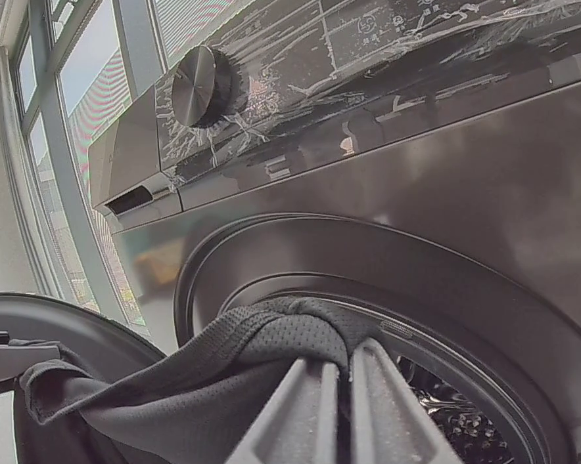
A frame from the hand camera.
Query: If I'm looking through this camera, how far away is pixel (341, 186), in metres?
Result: 0.19 metres
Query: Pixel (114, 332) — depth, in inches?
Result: 15 inches
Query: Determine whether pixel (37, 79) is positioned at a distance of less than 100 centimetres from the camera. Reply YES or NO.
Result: NO
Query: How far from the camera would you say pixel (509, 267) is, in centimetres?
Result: 15 centimetres
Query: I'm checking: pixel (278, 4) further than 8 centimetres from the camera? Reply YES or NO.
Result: YES
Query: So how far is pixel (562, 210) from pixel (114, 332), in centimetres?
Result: 42 centimetres
